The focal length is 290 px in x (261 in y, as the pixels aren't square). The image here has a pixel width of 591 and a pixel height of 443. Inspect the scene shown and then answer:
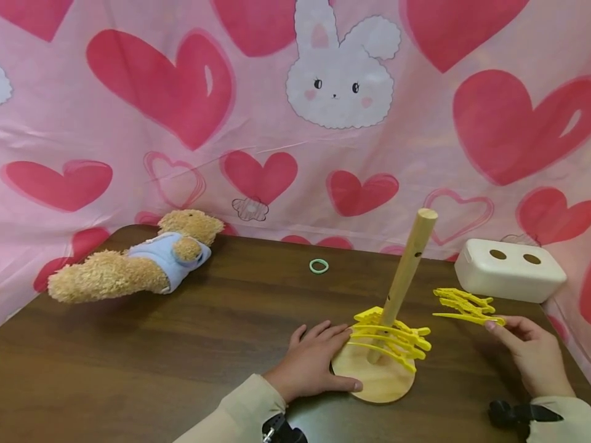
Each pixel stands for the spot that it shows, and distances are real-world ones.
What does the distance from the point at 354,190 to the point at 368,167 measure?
0.064m

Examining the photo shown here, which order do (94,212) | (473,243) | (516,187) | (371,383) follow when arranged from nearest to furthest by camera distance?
(371,383), (516,187), (473,243), (94,212)

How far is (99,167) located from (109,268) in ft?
0.857

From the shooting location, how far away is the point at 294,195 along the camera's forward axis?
2.088 feet

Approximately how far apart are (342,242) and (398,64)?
0.441 meters

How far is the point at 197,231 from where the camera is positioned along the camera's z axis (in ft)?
2.034

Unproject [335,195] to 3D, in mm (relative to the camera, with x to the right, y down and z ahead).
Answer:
(88, -64, 618)

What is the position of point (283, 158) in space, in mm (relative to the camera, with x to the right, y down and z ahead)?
(-23, -139, 572)

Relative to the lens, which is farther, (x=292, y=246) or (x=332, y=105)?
(x=292, y=246)

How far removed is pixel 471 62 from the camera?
425 millimetres

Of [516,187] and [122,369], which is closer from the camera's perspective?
[122,369]

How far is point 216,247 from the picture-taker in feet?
2.280

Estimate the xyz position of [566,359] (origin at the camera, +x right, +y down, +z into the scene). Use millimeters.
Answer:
(487, 276, 473)

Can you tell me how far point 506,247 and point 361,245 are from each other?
0.321 m

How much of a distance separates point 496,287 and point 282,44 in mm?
628

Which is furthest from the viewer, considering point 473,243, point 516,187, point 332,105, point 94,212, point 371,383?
point 94,212

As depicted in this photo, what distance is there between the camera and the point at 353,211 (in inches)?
25.53

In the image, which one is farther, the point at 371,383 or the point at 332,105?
the point at 332,105

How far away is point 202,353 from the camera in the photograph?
48.6 centimetres

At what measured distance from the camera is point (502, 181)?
534 mm

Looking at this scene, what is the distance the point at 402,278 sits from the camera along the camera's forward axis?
1.081ft

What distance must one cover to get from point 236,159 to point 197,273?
0.285 metres

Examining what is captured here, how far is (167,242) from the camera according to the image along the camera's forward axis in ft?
1.889
